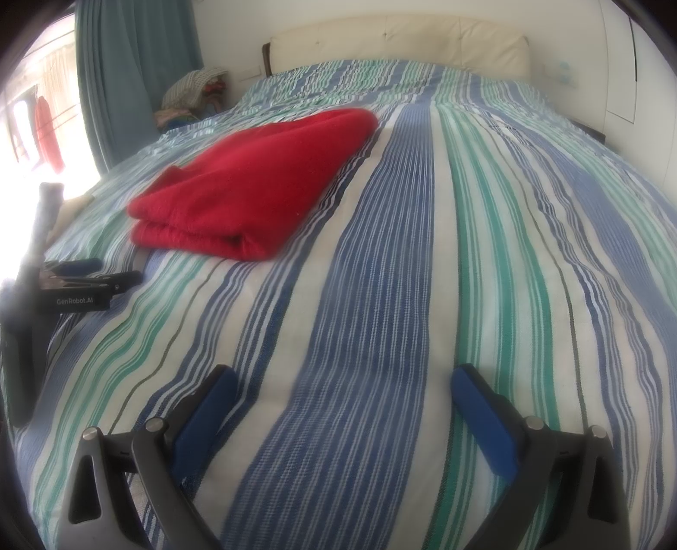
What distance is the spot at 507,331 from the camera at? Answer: 3.8 inches
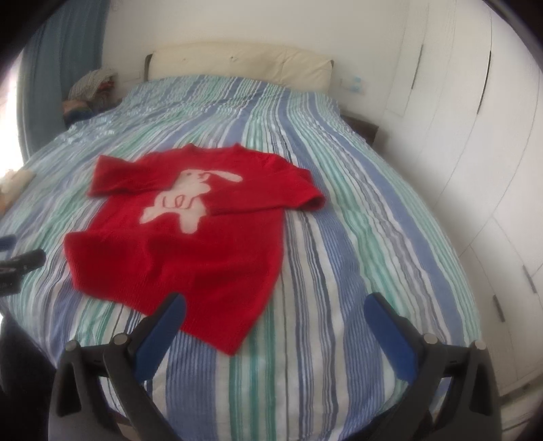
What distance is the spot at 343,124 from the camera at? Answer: 39.4 inches
